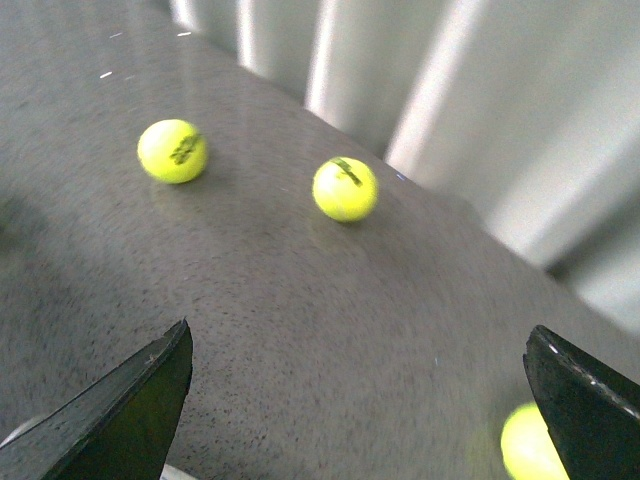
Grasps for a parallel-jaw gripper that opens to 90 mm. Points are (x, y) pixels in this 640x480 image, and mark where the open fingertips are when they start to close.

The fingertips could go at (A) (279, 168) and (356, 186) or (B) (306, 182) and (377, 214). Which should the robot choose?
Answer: B

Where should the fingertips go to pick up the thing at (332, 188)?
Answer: [[308, 179], [381, 204]]

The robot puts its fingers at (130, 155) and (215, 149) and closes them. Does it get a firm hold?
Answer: Yes

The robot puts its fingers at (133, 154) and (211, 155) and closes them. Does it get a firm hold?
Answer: Yes

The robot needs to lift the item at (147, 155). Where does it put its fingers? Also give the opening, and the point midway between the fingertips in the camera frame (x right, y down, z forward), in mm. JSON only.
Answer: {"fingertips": [[133, 165], [211, 142]], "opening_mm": 87, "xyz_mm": [-161, -100, 435]}

